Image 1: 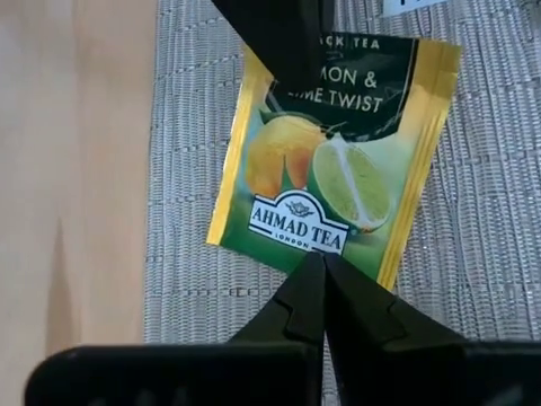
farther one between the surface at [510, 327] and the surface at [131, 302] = surface at [131, 302]
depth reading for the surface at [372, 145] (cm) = 10.3
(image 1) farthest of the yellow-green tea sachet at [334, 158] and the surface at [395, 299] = yellow-green tea sachet at [334, 158]
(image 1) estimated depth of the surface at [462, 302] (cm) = 9.4
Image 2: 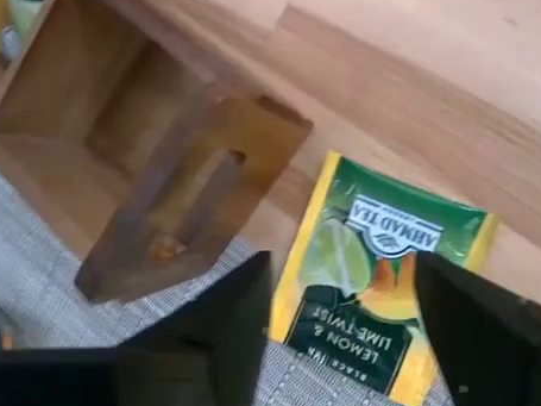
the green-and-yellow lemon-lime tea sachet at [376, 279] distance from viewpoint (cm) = 14.1
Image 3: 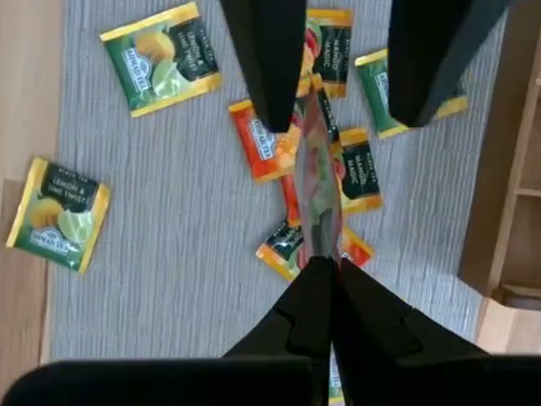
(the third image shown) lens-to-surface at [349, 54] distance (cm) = 31.2
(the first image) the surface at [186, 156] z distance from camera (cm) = 14.5
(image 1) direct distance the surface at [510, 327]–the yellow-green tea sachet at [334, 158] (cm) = 6.4
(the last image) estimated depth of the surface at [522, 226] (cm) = 32.5
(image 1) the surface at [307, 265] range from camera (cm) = 9.3
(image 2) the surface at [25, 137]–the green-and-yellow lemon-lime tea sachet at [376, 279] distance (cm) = 14.2
